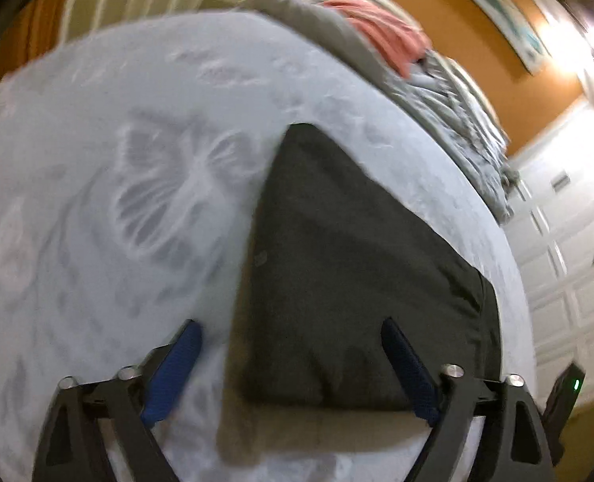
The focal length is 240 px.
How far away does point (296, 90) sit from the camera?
31.8cm

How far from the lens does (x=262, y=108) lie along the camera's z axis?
24.2cm

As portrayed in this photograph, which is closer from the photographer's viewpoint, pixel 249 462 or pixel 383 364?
pixel 249 462

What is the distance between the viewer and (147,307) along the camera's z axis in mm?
102

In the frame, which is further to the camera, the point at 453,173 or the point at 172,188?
the point at 453,173

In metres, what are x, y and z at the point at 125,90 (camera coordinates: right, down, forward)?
(-0.157, -0.144, 0.154)

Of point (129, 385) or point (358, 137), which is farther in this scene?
point (358, 137)

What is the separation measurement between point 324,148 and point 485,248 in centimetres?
60.7

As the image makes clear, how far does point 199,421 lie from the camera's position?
87 mm

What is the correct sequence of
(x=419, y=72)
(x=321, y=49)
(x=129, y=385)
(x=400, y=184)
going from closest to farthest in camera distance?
(x=129, y=385), (x=400, y=184), (x=321, y=49), (x=419, y=72)

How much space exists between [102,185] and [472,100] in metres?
1.762

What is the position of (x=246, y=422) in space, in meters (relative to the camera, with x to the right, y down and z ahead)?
(-0.026, 0.091, 0.098)

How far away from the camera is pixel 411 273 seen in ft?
0.609

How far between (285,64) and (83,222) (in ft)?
1.393

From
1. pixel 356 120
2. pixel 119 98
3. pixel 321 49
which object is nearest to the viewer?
pixel 119 98

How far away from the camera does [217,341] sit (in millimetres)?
113

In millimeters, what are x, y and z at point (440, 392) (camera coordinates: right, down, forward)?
(49, 50, 61)

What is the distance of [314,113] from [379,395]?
0.324 metres

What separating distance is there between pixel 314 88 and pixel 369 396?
43.4cm

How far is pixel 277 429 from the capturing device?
10.3 centimetres

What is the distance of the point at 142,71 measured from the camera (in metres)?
0.177

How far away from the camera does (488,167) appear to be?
1.037 metres

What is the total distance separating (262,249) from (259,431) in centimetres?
10.1
